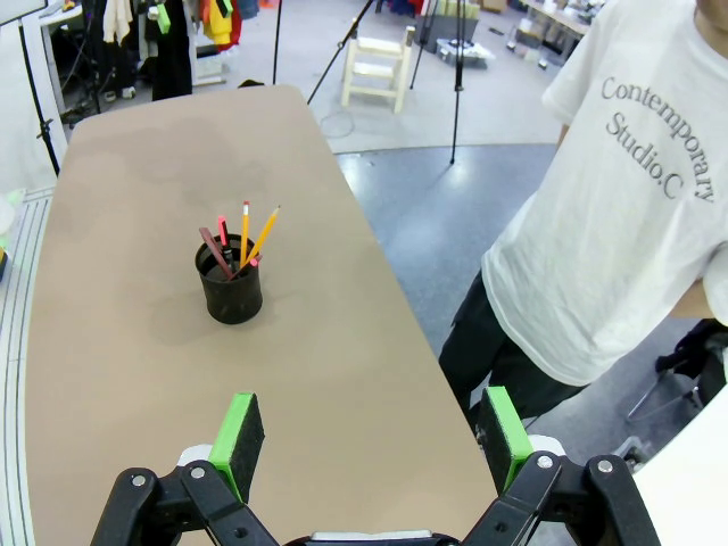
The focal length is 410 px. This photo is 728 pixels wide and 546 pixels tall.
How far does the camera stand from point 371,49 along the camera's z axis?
8.274ft

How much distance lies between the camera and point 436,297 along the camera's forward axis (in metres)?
1.831

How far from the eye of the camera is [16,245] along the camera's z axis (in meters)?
0.725

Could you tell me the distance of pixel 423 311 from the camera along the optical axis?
177.6 centimetres

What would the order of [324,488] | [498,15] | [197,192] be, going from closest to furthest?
[324,488] → [197,192] → [498,15]

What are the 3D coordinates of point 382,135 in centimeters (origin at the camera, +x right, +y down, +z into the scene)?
(12.6, -96.6, 256.7)

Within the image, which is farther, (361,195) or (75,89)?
(75,89)

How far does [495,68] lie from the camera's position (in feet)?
12.473

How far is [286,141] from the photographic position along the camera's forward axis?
32.80 inches

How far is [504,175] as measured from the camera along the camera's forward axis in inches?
98.81

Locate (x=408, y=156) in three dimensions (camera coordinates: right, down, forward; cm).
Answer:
(28.2, -79.3, 246.3)

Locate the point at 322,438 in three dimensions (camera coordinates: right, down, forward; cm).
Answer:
(-5.0, 18.9, 48.0)

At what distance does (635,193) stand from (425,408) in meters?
0.401

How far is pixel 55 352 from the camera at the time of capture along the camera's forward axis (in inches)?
18.81

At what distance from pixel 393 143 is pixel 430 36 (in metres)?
1.970

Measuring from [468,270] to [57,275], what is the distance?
173.7 centimetres

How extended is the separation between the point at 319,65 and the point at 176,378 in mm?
3237

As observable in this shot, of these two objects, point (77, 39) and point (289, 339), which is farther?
point (77, 39)

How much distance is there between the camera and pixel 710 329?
1.464 m

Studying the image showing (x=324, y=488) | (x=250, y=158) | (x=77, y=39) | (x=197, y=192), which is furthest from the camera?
(x=77, y=39)

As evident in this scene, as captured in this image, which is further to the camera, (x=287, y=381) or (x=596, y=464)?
(x=287, y=381)

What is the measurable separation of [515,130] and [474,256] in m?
1.559

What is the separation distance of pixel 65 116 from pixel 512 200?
319.1 cm
